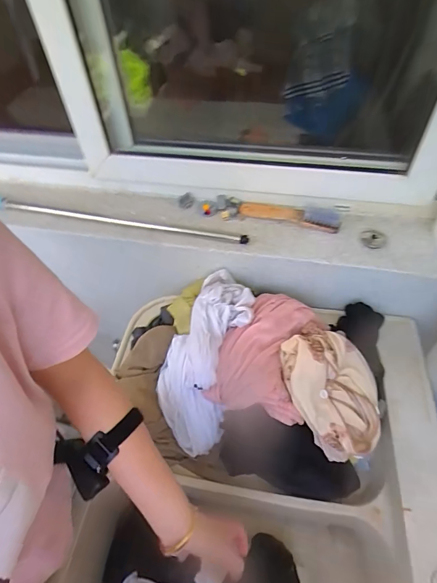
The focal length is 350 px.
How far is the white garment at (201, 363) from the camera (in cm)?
63.1
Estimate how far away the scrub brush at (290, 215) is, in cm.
71.8
